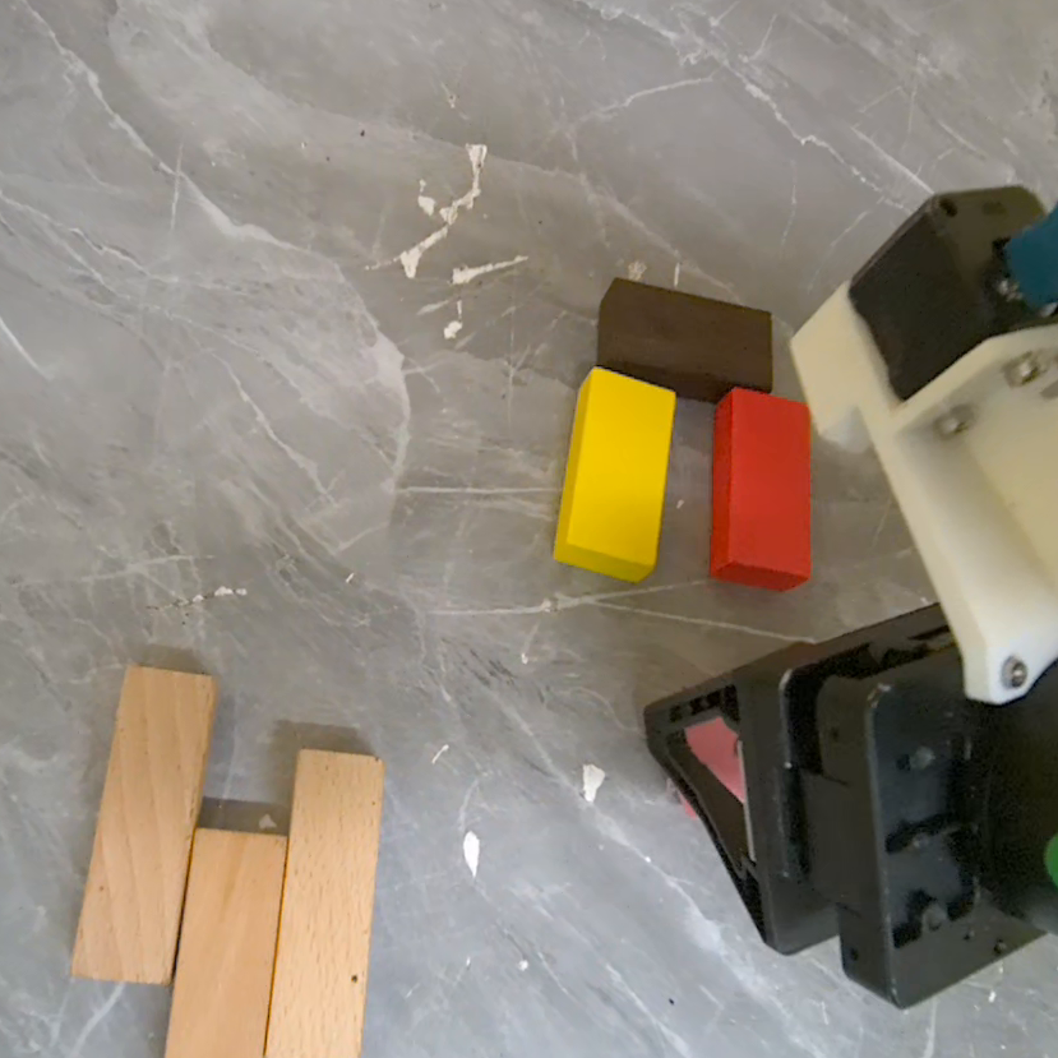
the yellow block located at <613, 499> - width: 32mm
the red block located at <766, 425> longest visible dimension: 63mm
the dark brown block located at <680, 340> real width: 34mm
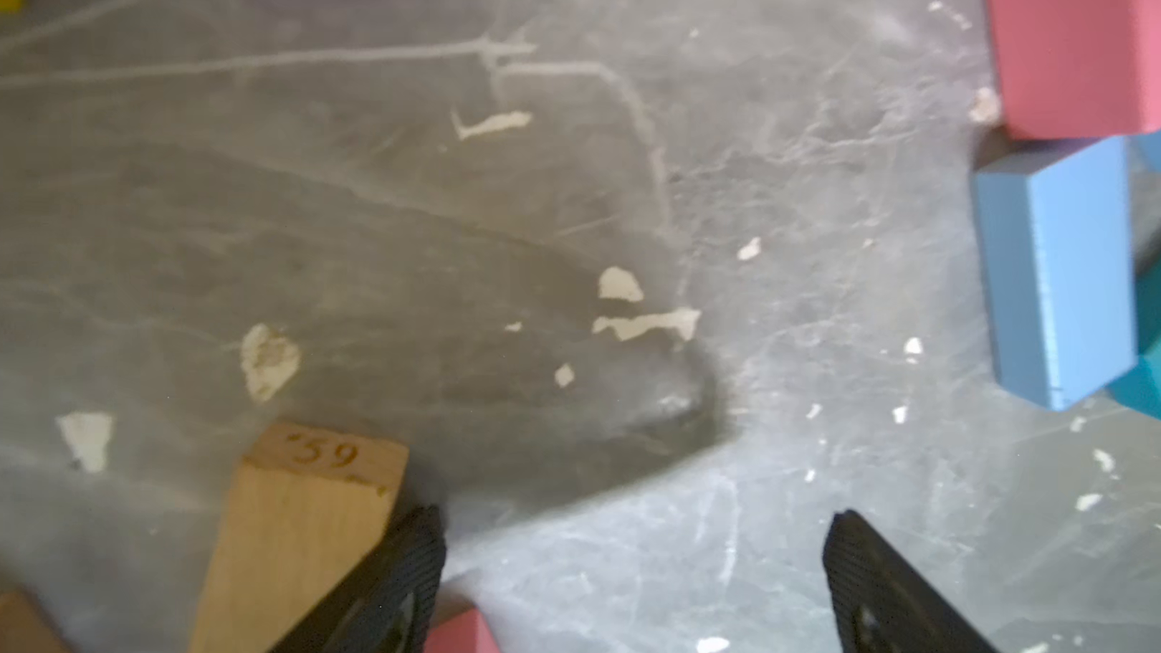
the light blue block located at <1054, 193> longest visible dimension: 62mm
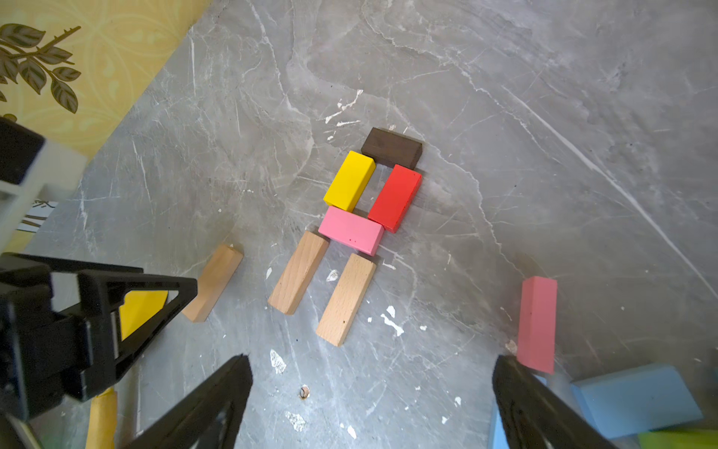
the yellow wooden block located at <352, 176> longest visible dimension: 59mm
